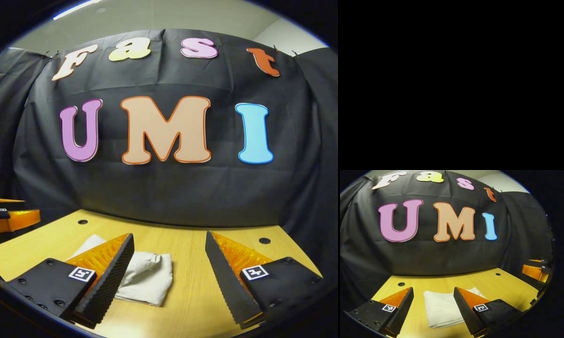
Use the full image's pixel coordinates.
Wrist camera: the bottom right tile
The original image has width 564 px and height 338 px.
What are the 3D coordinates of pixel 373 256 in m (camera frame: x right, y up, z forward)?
(-0.536, -0.022, 0.370)

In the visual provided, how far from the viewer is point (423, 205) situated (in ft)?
1.291

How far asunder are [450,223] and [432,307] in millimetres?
557

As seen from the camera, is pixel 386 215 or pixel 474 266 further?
pixel 474 266

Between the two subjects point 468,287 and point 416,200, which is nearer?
point 416,200

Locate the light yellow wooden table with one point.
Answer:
[500, 287]

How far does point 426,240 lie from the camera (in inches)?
18.68

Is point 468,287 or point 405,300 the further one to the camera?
point 468,287

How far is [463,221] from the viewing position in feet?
1.700

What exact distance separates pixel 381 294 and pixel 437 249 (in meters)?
0.518

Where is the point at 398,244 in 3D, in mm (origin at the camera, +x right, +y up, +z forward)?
(-329, 68, 421)

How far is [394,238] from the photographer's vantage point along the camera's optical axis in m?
0.391

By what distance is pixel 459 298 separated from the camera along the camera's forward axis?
108 mm

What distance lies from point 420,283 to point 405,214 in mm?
546

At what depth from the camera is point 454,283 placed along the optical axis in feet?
1.869

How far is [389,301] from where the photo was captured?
64 mm

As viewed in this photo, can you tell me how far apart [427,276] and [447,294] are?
0.276 m

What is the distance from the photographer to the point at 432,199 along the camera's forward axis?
400 millimetres
